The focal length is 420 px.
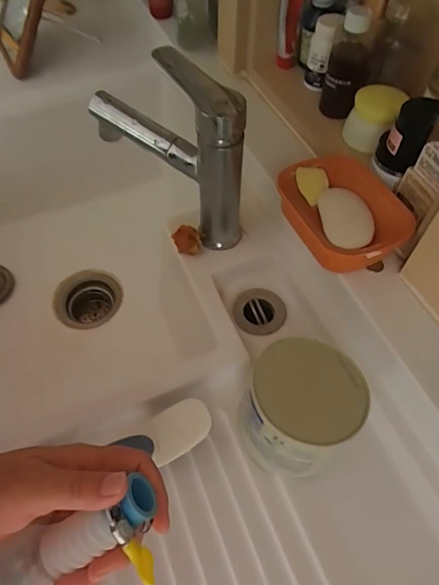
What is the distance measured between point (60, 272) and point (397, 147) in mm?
695

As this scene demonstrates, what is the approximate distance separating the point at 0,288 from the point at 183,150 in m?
0.436

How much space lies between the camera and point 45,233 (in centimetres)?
81.7

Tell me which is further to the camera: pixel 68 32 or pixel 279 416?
pixel 68 32

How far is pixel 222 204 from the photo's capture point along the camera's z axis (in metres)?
0.460

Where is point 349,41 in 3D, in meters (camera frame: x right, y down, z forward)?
(0.143, -0.277, 0.455)

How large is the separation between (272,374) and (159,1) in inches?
25.97

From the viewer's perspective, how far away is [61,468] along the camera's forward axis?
257 millimetres

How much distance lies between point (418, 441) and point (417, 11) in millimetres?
443

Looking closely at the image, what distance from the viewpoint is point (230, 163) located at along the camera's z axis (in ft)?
1.308

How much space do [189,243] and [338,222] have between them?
0.163 metres

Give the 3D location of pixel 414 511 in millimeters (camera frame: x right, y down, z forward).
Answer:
(155, 174, 365)

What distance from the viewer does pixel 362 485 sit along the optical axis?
0.380m

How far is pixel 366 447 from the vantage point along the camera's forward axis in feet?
1.264

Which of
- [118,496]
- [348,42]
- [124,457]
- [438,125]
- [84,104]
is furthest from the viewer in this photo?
[84,104]

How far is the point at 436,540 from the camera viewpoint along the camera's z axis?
1.168ft

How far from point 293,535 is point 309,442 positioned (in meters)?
0.103

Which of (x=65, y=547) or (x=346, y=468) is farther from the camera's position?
(x=346, y=468)

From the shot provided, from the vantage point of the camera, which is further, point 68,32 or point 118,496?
point 68,32

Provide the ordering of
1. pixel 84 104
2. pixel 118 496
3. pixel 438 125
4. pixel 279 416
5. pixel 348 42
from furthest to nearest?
pixel 84 104
pixel 348 42
pixel 438 125
pixel 279 416
pixel 118 496

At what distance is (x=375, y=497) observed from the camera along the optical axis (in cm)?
37.5

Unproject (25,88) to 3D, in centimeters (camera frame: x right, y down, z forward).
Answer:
(-32.2, -34.0, 66.2)

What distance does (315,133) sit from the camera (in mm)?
654
